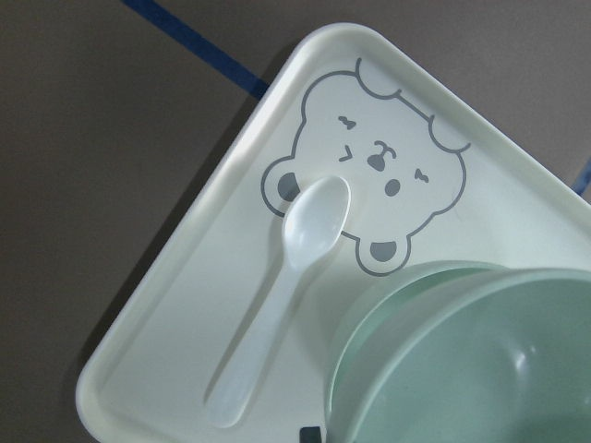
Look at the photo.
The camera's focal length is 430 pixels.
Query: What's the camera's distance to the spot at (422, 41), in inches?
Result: 9.6
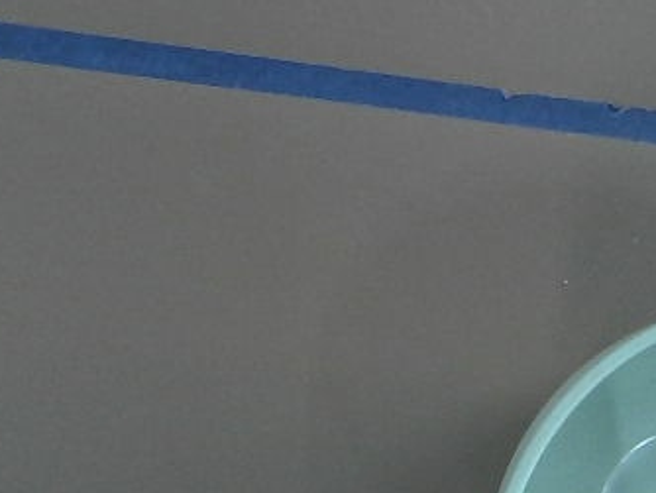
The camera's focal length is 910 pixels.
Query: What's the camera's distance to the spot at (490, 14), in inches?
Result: 10.0
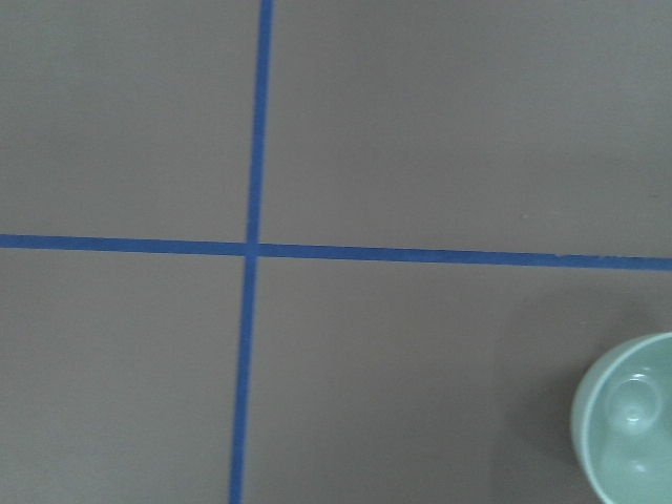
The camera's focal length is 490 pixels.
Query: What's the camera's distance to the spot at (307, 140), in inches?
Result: 14.6
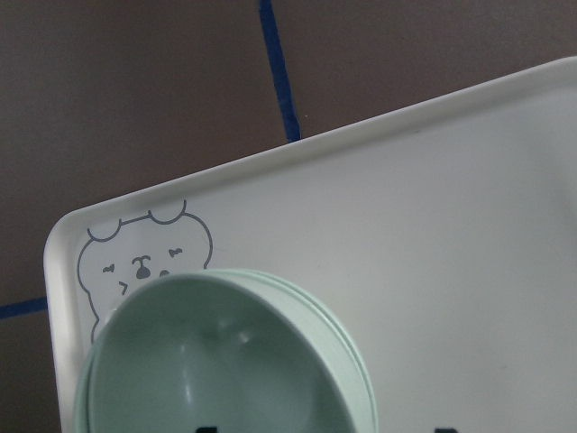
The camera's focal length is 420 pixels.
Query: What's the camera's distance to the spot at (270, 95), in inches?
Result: 10.8
